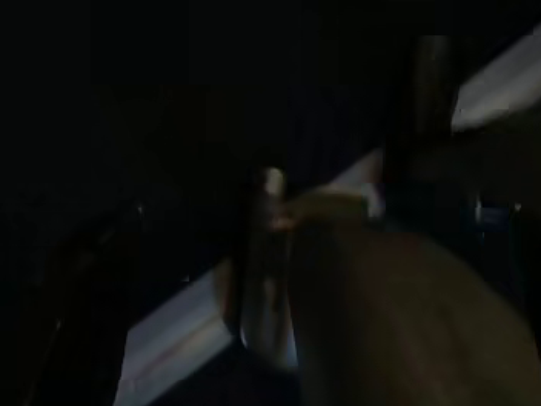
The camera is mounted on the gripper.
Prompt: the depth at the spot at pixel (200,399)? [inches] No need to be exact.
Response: 28 in from the camera.

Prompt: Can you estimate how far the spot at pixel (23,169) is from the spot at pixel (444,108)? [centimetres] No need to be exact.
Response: roughly 44 cm

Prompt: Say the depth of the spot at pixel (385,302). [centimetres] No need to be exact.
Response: About 22 cm.

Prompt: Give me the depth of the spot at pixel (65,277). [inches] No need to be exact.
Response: Somewhere near 3 in.

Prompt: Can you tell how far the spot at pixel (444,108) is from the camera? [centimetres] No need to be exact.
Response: I'd say 66 cm.

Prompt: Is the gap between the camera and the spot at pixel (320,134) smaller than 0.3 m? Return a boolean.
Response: False

